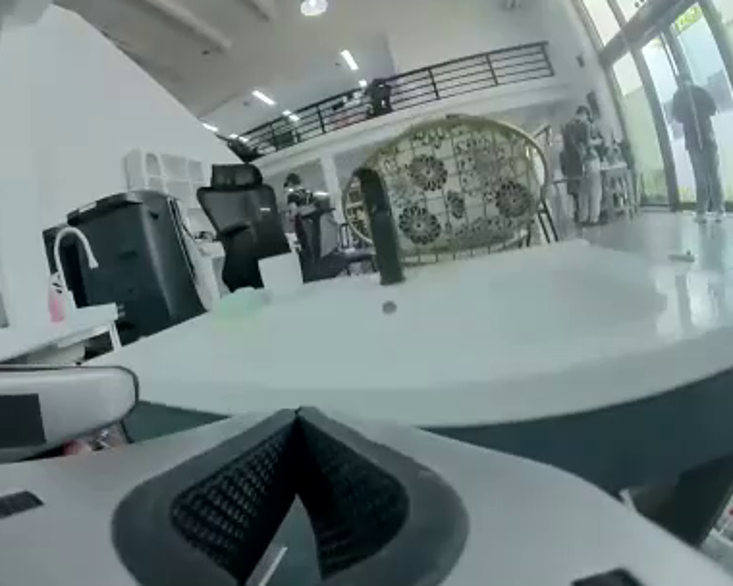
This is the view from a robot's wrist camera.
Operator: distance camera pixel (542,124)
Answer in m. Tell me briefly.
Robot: It's 4.70 metres away.
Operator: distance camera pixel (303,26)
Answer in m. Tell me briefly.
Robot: It's 4.30 metres away.
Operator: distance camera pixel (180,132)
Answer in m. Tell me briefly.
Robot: It's 2.96 metres away.
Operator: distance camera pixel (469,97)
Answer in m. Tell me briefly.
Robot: It's 4.78 metres away.
